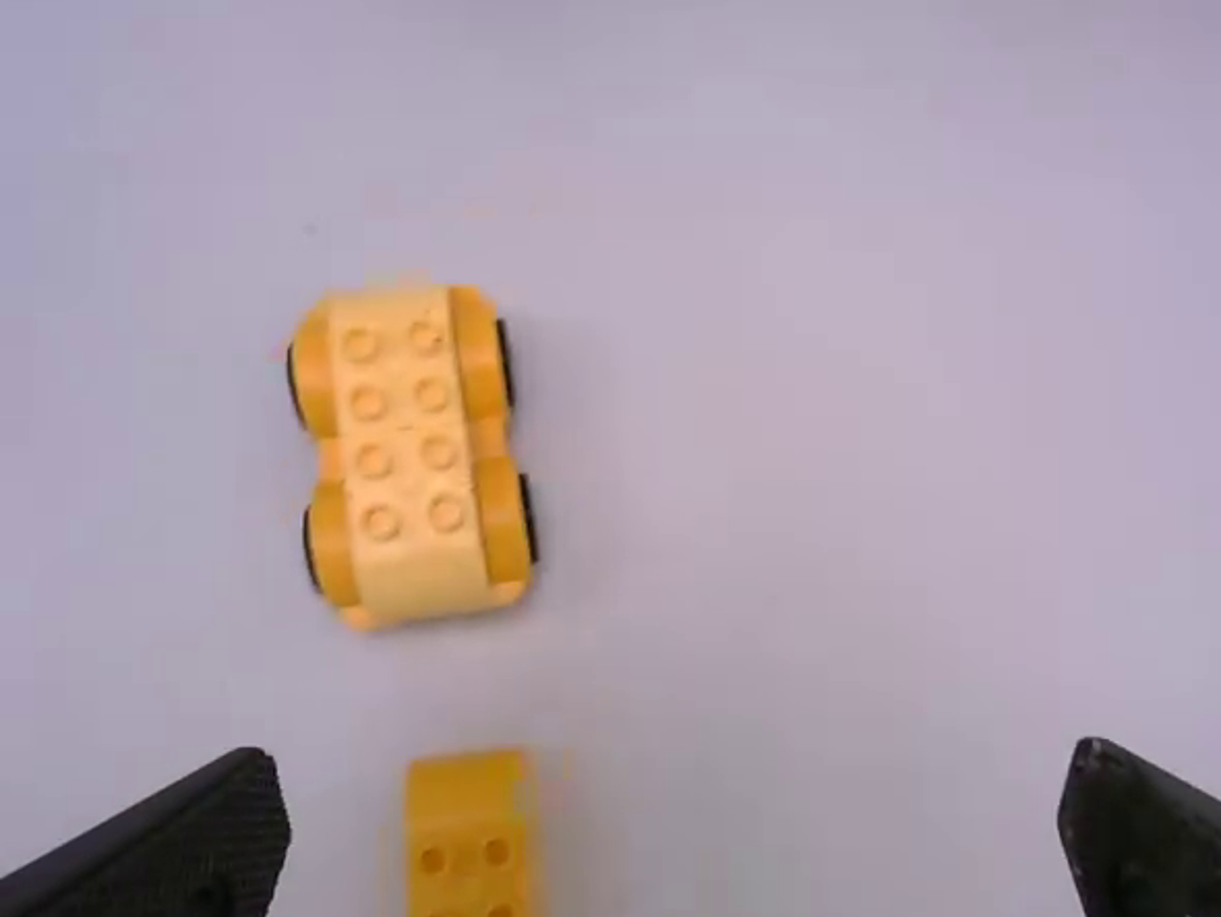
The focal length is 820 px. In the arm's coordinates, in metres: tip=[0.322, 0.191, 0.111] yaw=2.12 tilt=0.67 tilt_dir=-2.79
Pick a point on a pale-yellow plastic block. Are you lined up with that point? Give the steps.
Pale-yellow plastic block: pixel (470, 833)
Where the gripper would land if it went straight down: (595, 712)
Gap right in the image ≈ -0.033 m
Gap up in the image ≈ -0.027 m
Image right, in the arm's axes = (cos(yaw), sin(yaw)) = (cos(2.12), sin(2.12)) = (-0.522, 0.853)
Image up, in the arm's axes = (-sin(yaw), cos(yaw)) = (-0.853, -0.522)
Move = gap right · image right + gap up · image up = -0.033 · (-0.522, 0.853) + (-0.027) · (-0.853, -0.522) = (0.040, -0.014) m
Goal = tip + move = (0.322, 0.191) + (0.040, -0.014) = (0.362, 0.177) m
Distance to move = √(0.040² + (-0.014)²) = 0.042 m
Lined up (within 0.02 m)? 0.042 ≥ 0.02, so no
